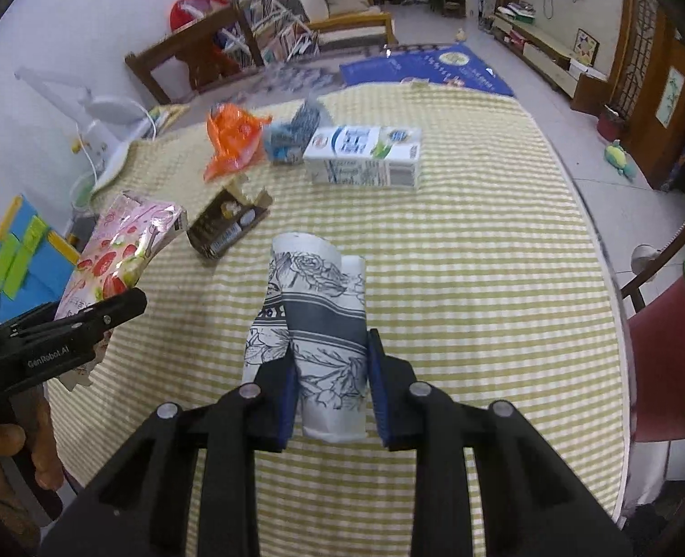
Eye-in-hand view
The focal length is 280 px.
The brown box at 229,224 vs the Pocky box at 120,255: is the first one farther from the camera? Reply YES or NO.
YES.
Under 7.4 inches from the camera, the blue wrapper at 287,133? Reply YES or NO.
NO.
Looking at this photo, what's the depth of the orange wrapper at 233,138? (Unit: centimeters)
About 29.9 centimeters.
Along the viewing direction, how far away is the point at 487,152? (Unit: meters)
About 0.252 meters.
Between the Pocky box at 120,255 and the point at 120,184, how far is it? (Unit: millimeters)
About 341 millimeters.
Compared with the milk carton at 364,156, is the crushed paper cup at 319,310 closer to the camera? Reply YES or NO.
YES.
